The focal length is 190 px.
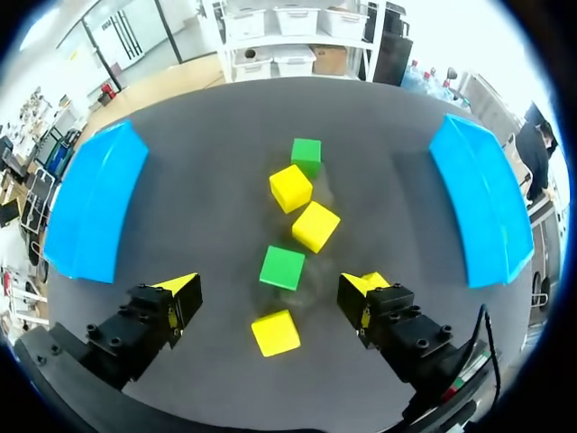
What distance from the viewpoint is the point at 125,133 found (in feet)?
0.613

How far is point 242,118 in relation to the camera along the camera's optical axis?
0.838 ft

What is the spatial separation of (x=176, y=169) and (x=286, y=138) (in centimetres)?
15.2

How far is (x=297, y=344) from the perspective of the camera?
11.7 centimetres

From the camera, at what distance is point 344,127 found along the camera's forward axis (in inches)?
9.14

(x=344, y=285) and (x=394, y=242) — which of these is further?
(x=394, y=242)

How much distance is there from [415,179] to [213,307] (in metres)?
0.269

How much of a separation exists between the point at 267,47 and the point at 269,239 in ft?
4.784

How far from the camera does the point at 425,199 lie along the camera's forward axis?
179mm

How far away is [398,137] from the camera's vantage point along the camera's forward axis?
0.221m

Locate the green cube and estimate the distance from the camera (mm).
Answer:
(281, 267), 136 mm

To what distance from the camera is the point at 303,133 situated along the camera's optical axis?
23.2 centimetres

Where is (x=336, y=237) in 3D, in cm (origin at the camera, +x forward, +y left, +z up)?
(17.4, -5.6, -2.5)

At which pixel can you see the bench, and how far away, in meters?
(181,118), 0.278 meters

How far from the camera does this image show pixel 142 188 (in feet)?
0.726

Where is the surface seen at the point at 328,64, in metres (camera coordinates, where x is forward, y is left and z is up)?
(1.126, -0.397, 1.145)

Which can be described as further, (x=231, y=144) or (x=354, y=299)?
(x=231, y=144)

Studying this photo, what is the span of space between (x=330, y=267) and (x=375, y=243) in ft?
0.170

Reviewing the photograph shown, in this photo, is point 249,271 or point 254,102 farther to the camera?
point 254,102
